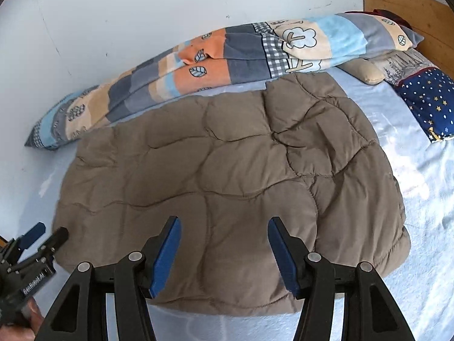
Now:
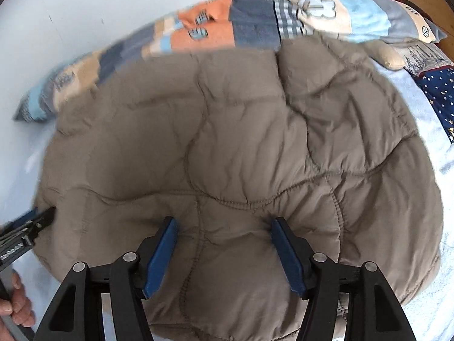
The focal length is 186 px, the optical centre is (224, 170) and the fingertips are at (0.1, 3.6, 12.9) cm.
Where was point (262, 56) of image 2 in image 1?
[252, 100]
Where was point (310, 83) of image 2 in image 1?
[289, 119]
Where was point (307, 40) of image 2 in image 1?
[286, 82]
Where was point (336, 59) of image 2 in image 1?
[309, 95]
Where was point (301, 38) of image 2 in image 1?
[282, 80]
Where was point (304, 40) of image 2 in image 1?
[283, 82]
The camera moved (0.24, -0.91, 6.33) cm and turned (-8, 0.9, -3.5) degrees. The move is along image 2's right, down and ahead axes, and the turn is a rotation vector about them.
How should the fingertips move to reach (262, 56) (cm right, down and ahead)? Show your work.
Same point in image 1: (252, 100)
Lens distortion: too large to triangulate
Estimated depth ≈ 17.0 cm
Right of the camera ≈ 4.1 cm
Down from the camera ≈ -12.2 cm
Offset = (right, down, depth) − fingertips = (4.1, -12.2, 17.0) − (0.1, 3.6, 12.9) = (4.0, -15.8, 4.1) cm
Between the fingers? no
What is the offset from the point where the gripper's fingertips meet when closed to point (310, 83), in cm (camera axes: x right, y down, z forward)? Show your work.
Same point in image 1: (289, 119)
Lens distortion: too large to triangulate
Estimated depth ≈ 14.3 cm
Right of the camera ≈ 7.8 cm
Down from the camera ≈ -7.9 cm
Offset = (right, down, depth) − fingertips = (7.8, -7.9, 14.3) − (0.1, 3.6, 12.9) = (7.7, -11.5, 1.4) cm
Between the fingers? no
